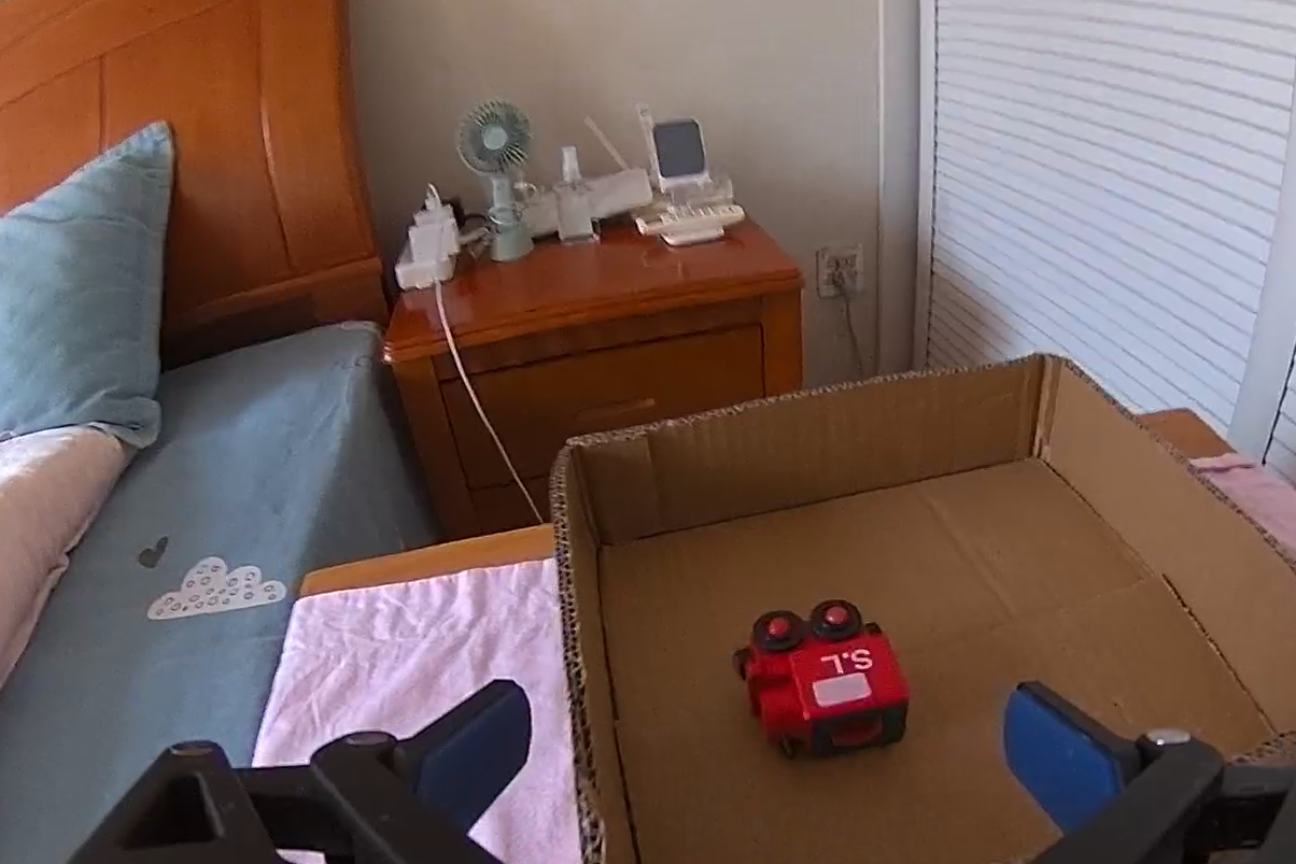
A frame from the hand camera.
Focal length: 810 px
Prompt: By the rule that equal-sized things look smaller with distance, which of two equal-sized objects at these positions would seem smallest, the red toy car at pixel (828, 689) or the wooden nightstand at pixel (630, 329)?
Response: The wooden nightstand.

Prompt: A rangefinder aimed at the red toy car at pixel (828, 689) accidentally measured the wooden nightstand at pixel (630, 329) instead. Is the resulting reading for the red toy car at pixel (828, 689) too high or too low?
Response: Too high.

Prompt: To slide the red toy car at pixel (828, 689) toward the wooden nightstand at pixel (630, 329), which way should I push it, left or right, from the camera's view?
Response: Left.

